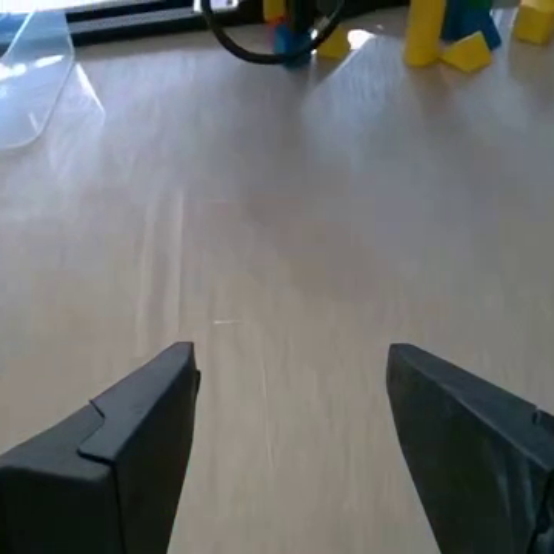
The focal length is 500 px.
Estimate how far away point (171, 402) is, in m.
0.083
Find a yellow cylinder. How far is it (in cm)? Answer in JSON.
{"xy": [423, 28], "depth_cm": 43.5}
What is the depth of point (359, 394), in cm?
27.8
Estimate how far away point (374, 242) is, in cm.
34.2
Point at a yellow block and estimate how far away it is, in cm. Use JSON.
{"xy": [465, 54], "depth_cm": 44.3}
